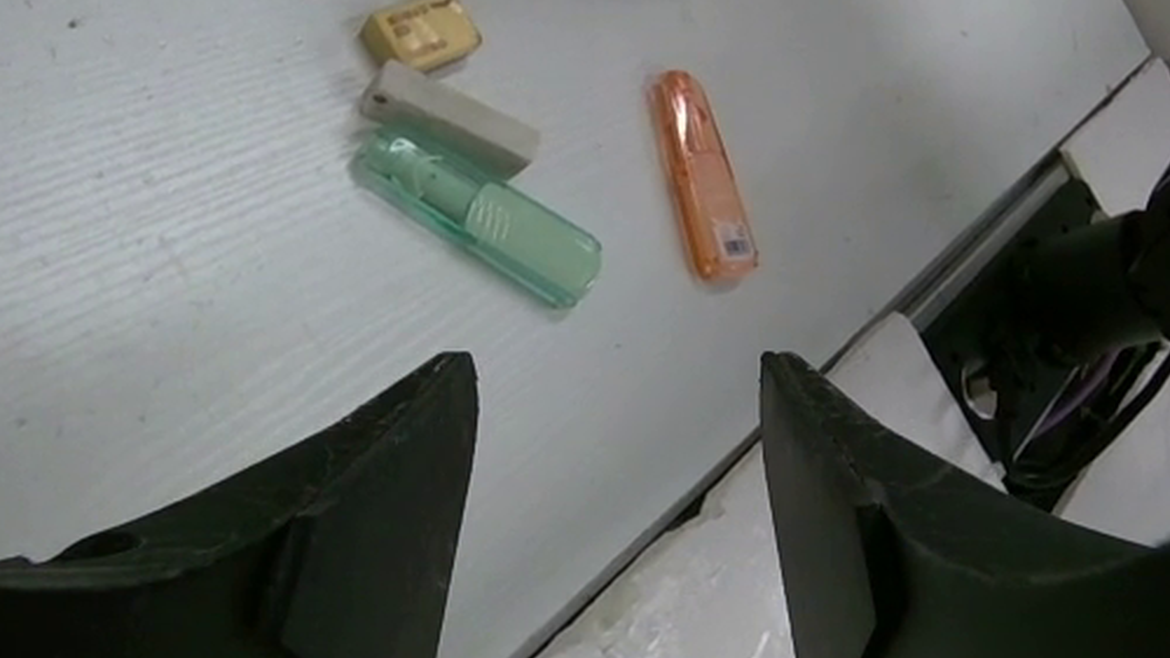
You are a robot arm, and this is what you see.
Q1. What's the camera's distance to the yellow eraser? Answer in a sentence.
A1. The yellow eraser appears at a camera distance of 11.6 in.

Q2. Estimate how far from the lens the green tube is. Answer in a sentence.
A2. From the look of it, the green tube is 11.1 in from the camera.

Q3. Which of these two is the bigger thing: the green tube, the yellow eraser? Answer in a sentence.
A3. Looking at the green tube and the yellow eraser, the one that is larger in reality is the green tube.

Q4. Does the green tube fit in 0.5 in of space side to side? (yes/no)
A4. No

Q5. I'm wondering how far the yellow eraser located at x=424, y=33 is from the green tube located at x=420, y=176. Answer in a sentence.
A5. Taking depth into account, the green tube located at x=420, y=176 and the yellow eraser located at x=424, y=33 are 1.9 in apart.

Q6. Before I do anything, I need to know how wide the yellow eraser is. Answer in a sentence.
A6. From the image, the width of the yellow eraser is estimated at 0.9 in.

